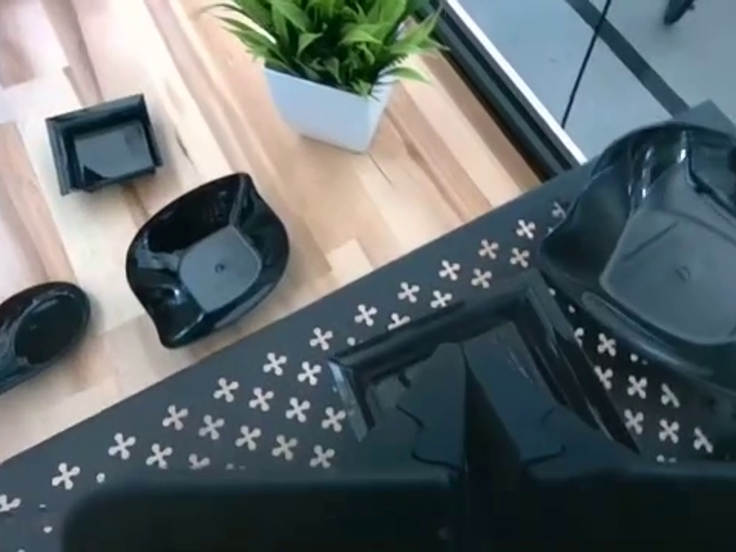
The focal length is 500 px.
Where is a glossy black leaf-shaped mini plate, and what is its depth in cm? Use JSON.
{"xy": [210, 247], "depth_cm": 28.7}
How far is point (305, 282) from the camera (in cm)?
30.7
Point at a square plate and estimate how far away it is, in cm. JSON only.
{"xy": [514, 316], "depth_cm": 16.5}
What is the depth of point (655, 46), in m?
1.507
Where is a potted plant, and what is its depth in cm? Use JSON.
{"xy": [333, 46], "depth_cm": 25.0}
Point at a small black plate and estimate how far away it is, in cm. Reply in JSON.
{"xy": [101, 135], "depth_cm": 32.7}
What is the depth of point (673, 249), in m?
0.162
